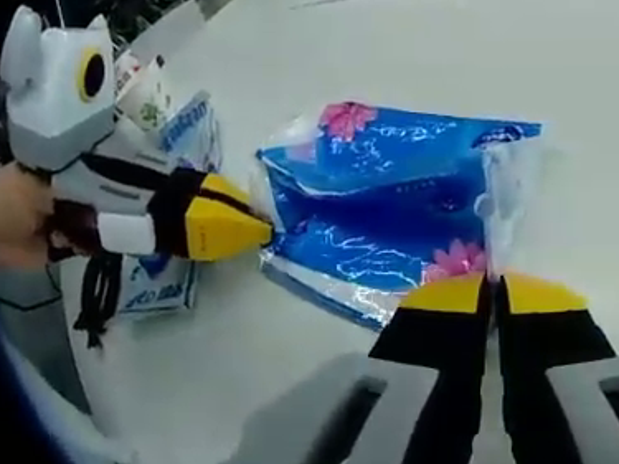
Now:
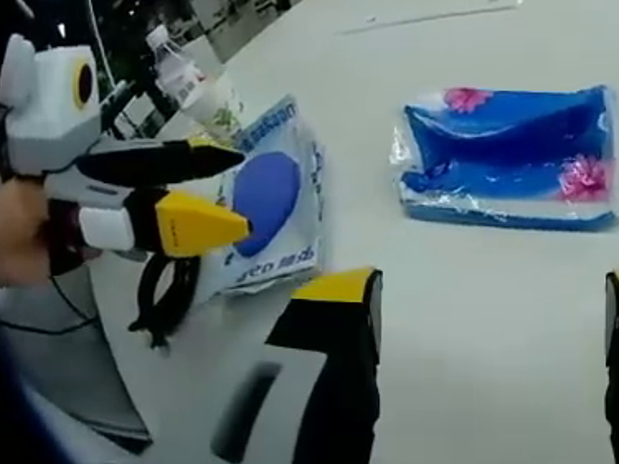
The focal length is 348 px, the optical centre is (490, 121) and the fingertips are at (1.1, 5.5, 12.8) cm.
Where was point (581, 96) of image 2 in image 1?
[458, 158]
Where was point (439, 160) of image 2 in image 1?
[301, 217]
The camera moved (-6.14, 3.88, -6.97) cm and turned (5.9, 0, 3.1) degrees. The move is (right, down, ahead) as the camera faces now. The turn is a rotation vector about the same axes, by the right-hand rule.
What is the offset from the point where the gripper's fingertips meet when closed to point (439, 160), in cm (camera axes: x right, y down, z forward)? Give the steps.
In image 1: (301, 217)
Lens distortion: too large to triangulate
Estimated depth ≈ 22.1 cm
Right of the camera = (x - centre x) × depth / focal length = (439 - 490) × 22.1 / 348 = -3.2 cm
Down from the camera = (y - centre y) × depth / focal length = (160 - 121) × 22.1 / 348 = 2.5 cm
From the fingertips = (right, down, depth) - fingertips = (-3.2, 2.5, 22.1) - (1.1, 5.5, 12.8) = (-4.3, -3.0, 9.3) cm
If I closed now, would that point be between the fingertips? no
